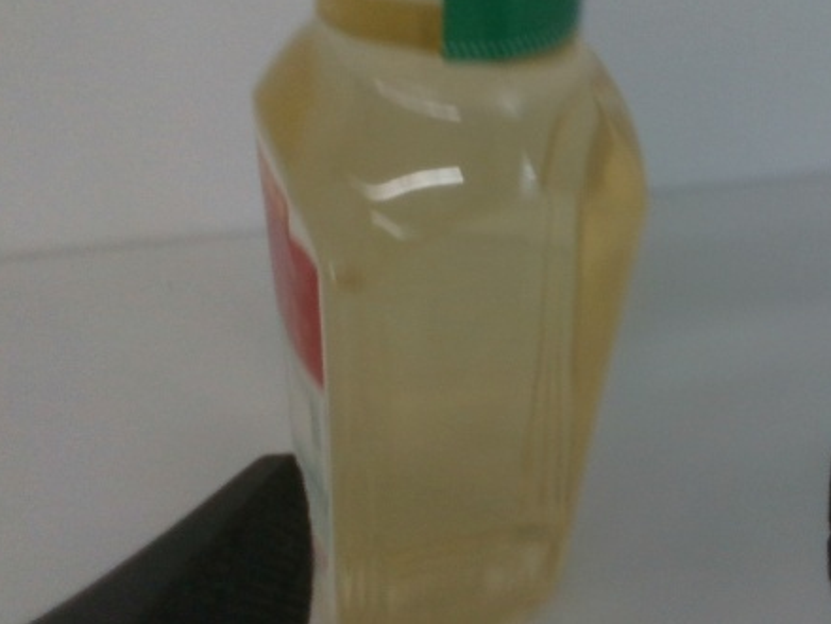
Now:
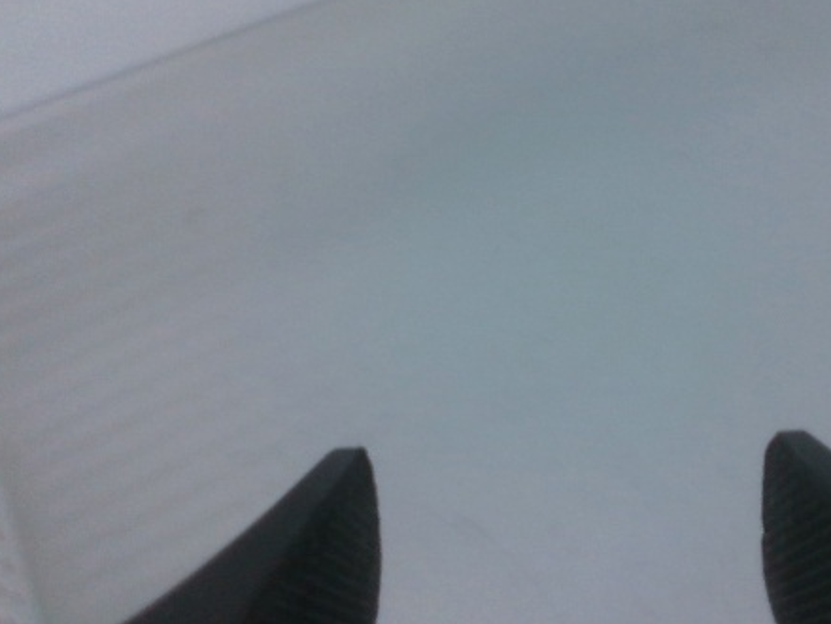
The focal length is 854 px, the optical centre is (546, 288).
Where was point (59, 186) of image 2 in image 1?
out of view
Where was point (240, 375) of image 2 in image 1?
out of view
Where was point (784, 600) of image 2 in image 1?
on the gripper
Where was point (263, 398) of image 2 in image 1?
out of view
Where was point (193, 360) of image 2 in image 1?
out of view
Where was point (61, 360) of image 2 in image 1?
out of view
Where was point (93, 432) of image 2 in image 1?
out of view
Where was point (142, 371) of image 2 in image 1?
out of view
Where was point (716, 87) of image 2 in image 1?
out of view
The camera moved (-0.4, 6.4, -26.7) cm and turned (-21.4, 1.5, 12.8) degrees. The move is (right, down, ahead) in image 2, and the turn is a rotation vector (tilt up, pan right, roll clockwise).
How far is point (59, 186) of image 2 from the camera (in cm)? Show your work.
Match in image 1: out of view, so can't triangulate
Depth by eye ≈ 52.1 cm
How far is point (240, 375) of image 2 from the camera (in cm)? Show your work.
Match in image 1: out of view, so can't triangulate
Depth by eye ≈ 45.5 cm
